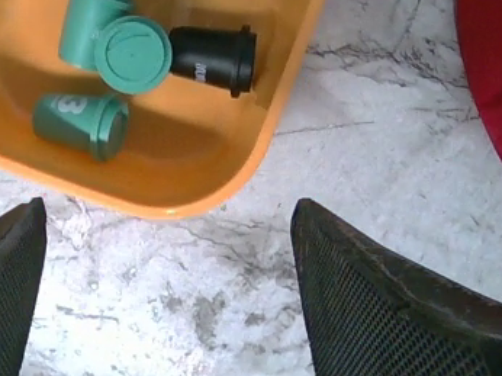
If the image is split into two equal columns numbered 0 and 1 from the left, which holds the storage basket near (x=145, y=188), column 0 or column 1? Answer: column 0
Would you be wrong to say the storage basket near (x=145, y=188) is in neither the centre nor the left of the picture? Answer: yes
